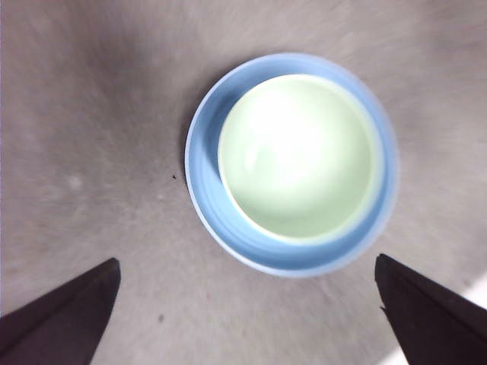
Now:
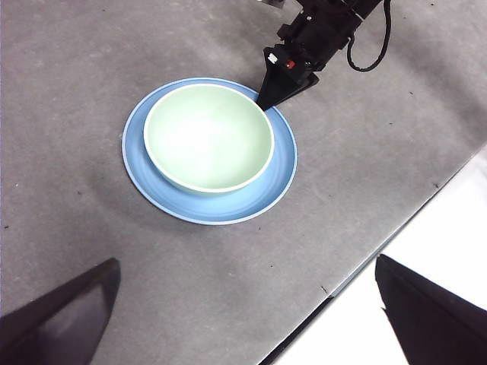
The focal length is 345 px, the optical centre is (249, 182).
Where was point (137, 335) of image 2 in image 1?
out of view
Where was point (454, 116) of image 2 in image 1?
out of view
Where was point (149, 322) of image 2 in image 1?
out of view
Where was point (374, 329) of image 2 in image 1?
out of view
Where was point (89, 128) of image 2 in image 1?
[27, 167]
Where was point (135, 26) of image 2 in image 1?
out of view
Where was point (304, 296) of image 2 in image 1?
out of view
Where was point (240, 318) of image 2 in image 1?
out of view
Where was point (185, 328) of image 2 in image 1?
out of view
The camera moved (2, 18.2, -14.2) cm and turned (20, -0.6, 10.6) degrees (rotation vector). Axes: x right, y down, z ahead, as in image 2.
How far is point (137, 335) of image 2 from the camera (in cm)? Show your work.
Same point in image 1: out of view, so can't triangulate
Depth by eye ≈ 31.7 cm
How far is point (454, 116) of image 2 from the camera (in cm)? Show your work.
Same point in image 1: out of view, so can't triangulate
Depth by eye ≈ 52.7 cm
